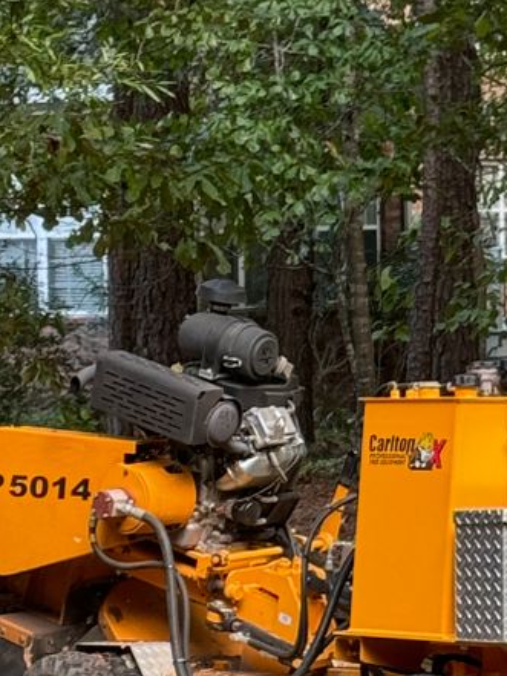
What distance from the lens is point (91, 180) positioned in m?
18.8

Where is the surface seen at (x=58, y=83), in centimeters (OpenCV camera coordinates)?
(-92, -120, 1817)

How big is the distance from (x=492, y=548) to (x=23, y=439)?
137 inches

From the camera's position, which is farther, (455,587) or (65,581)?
(65,581)

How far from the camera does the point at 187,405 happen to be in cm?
1453

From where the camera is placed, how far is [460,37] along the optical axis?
66.7ft

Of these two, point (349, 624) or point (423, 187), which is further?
point (423, 187)

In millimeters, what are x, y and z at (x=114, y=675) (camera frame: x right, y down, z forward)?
(-539, 1302, 14724)

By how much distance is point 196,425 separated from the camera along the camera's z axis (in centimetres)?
1450

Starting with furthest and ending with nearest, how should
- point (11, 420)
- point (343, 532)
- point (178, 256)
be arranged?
point (11, 420) > point (343, 532) > point (178, 256)

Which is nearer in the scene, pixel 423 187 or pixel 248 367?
pixel 248 367

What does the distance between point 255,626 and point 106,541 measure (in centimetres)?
70

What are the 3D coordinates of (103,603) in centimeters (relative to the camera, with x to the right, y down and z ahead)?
(-62, 109, 1564)

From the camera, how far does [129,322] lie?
86.6 ft

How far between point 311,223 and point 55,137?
1159 centimetres

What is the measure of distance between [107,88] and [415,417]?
37.6ft

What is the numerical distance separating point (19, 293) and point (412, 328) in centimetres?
523

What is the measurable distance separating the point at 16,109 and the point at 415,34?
4159 millimetres

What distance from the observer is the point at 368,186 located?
2415 cm

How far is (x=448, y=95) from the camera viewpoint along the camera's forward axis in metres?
27.5

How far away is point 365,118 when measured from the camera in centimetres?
2398

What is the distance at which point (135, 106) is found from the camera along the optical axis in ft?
82.7

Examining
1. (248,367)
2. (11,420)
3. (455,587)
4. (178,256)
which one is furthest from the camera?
(11,420)
